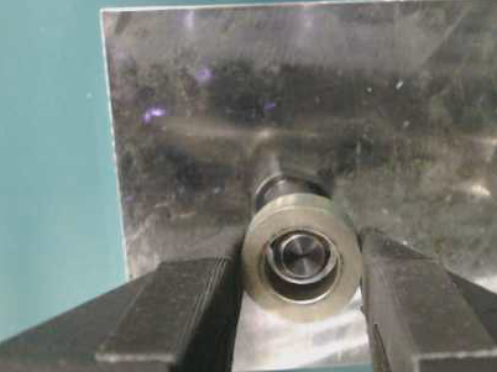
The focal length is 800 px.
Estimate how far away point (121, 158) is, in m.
0.206
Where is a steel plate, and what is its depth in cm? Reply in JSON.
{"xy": [414, 92], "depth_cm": 20.9}
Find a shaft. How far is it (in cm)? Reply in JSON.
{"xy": [304, 251], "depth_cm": 15.6}
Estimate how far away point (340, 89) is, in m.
0.207
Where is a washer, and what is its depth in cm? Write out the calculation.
Location: (272, 284)
Edges: (302, 193), (302, 321)
Span in pixels = 321 - 193 = 128 px
Real span ≈ 2.5 cm
Distance = focal length * real span / span in pixels = 800 * 2.5 / 128 = 15.6 cm
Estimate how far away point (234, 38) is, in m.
0.201
